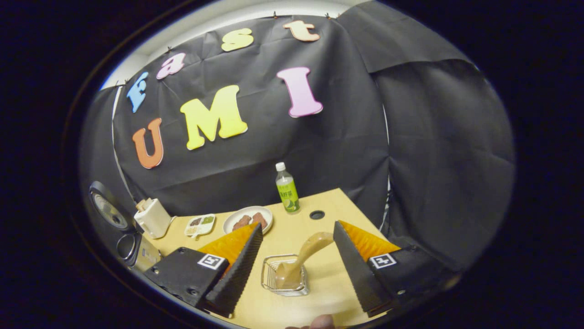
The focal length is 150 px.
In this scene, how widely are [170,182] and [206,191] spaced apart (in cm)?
27.1

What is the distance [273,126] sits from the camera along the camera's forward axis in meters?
0.676

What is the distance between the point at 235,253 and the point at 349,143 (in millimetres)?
763

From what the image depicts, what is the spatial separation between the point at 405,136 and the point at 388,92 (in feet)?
0.980

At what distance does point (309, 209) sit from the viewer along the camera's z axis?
1.719 feet

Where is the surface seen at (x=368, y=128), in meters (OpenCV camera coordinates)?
(0.416, -0.250, 0.721)

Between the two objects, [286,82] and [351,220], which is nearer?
[351,220]

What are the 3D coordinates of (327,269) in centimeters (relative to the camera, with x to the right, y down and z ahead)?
(7.7, 26.9, 25.3)

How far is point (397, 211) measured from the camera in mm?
766

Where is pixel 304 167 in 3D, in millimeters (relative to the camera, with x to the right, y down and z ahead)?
(51, 3, 736)

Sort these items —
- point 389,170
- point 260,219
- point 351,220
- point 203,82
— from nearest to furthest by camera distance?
point 351,220 → point 260,219 → point 203,82 → point 389,170

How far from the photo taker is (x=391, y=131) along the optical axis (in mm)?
689

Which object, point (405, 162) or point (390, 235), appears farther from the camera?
point (390, 235)

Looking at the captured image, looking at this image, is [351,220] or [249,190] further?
[249,190]

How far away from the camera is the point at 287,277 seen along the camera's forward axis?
186 millimetres

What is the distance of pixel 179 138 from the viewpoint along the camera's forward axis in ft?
1.989

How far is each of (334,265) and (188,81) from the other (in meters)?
1.134

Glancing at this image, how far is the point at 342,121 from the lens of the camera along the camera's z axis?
0.706 metres

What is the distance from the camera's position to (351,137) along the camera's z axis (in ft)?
2.383

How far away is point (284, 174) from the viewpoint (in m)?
0.493

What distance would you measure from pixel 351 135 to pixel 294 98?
0.365 metres

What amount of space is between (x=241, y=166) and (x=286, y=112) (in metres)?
0.369

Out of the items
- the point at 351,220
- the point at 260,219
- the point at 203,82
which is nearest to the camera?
the point at 351,220
